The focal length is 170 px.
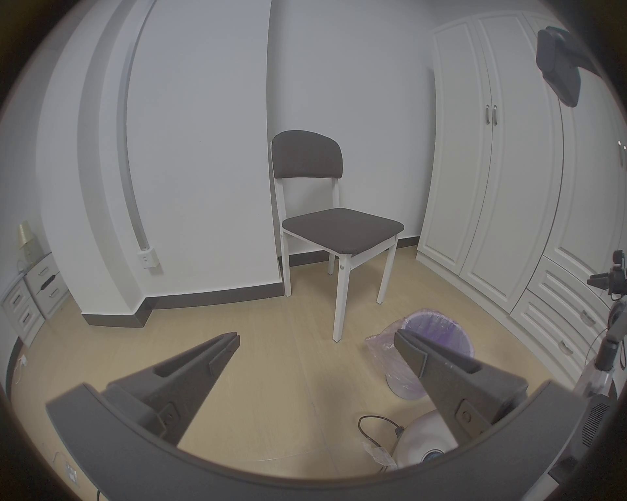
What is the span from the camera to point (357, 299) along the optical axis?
34.58 inches

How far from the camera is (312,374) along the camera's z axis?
522 millimetres

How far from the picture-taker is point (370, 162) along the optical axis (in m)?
1.009

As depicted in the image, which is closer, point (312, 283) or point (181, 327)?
point (181, 327)

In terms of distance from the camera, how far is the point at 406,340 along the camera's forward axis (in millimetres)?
75

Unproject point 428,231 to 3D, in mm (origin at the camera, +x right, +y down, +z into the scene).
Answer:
(827, -146, 1067)

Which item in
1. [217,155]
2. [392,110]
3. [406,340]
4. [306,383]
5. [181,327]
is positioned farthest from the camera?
[392,110]

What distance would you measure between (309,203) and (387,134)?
722 mm

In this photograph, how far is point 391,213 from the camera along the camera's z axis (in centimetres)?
124.0

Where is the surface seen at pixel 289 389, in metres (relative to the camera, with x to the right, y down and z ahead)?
(-0.080, 0.467, 0.471)

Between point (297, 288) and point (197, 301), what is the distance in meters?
0.562

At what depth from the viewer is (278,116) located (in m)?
0.755

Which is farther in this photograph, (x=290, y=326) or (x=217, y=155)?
(x=290, y=326)

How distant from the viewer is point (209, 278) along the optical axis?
0.748 m

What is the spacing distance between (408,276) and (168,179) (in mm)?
1412

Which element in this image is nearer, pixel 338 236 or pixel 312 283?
pixel 338 236

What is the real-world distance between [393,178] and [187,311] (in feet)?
5.100

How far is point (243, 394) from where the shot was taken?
1.443 ft

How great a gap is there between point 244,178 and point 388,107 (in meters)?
1.057

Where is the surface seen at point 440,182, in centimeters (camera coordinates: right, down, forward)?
(83.1, -45.4, 90.2)

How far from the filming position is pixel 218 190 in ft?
1.989

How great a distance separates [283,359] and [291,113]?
1182mm

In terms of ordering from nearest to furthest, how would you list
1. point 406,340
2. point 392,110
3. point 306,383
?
point 406,340
point 306,383
point 392,110
